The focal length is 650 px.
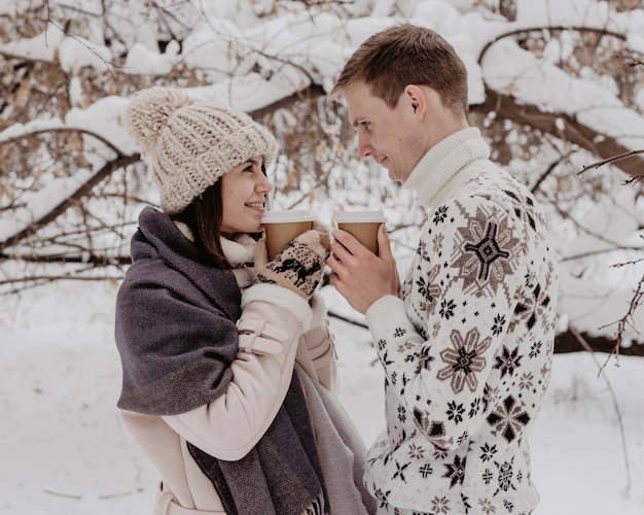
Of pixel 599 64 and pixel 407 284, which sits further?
pixel 599 64

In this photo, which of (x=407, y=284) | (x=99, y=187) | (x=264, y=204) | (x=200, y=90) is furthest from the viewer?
(x=99, y=187)

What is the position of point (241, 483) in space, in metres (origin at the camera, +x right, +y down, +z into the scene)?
(-0.18, 0.51, 1.48)

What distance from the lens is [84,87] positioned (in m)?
4.14

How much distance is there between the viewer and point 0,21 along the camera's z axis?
4262 millimetres

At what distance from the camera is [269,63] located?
3.42 metres

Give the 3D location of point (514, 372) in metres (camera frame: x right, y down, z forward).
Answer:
(0.39, 0.23, 1.34)

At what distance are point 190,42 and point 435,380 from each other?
2846mm

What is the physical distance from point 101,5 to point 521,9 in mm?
2614

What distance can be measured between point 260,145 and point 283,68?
74.5 inches

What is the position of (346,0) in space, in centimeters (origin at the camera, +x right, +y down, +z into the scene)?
(16, -166, 421)

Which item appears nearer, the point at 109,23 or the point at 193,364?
the point at 193,364

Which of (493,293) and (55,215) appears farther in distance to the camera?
(55,215)

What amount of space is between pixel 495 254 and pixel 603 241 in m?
3.29

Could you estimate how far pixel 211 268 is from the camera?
1606 mm

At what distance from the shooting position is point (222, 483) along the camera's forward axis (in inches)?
59.0

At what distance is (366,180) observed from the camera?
4.77 metres

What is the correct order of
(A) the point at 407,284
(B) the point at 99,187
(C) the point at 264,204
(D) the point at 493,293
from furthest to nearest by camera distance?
(B) the point at 99,187
(C) the point at 264,204
(A) the point at 407,284
(D) the point at 493,293

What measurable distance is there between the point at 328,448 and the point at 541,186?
381 centimetres

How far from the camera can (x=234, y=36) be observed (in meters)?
3.37

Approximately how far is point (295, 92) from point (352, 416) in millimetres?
2113

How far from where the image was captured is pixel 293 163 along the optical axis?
13.0 feet

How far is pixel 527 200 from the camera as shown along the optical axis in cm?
136
